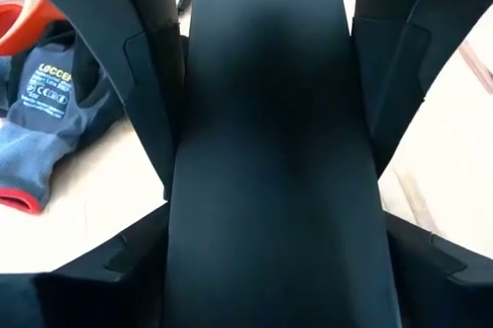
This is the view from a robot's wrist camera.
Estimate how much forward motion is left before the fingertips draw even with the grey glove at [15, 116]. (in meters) 0.183
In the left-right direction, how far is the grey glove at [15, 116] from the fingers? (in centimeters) 20.6 left
